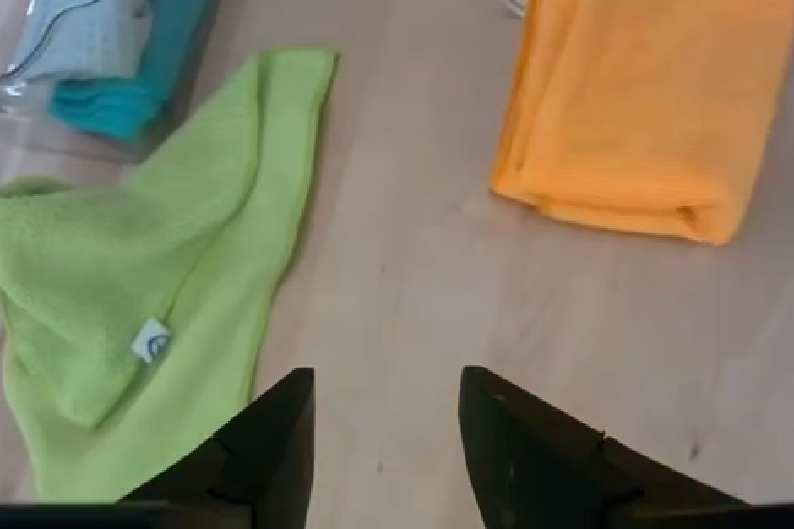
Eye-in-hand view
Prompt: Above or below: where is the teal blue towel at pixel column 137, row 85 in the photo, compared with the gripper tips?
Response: above

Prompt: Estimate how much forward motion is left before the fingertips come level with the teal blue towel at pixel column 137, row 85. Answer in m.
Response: 0.220 m

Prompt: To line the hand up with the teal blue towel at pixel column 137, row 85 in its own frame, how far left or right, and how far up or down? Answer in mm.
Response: 117 mm left, then 66 mm up

